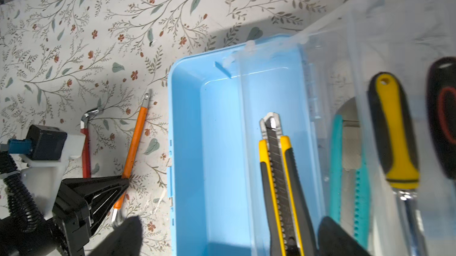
(1) When packing items in order from the camera's right side to its left side, would the gripper be packed after the orange-sleeved hex key at (135, 143)?
[A] no
[B] yes
Solution: A
(2) Should the operator aim the camera further left or right to push the orange-sleeved hex key at (135, 143) out of the frame sooner?
[A] right
[B] left
Solution: A
(3) A robot must accept the correct claim about distance to the camera. Which does it accept: the yellow utility knife at (283, 186) is nearer or the orange-sleeved hex key at (135, 143) is nearer?
[A] the orange-sleeved hex key is nearer
[B] the yellow utility knife is nearer
Solution: B
(4) Suppose a camera move to centre the teal knife at (347, 155) is too small. Which side of centre will the teal knife at (347, 155) still be on, right or left?
[A] right
[B] left
Solution: A
